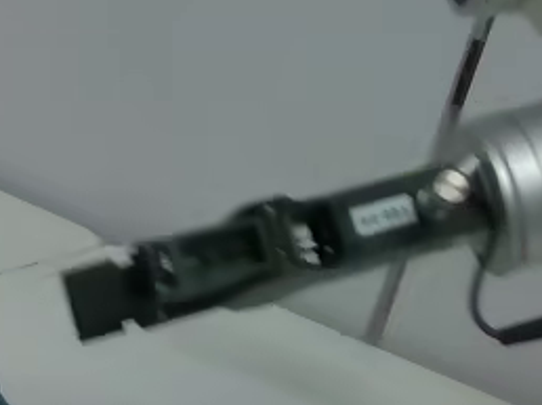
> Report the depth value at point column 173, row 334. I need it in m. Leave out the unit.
0.720
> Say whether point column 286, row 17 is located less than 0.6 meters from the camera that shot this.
no
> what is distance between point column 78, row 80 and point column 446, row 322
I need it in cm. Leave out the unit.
29.4
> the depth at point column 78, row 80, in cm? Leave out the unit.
87.1
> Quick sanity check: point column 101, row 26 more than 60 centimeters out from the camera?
yes
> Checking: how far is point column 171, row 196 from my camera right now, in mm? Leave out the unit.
860
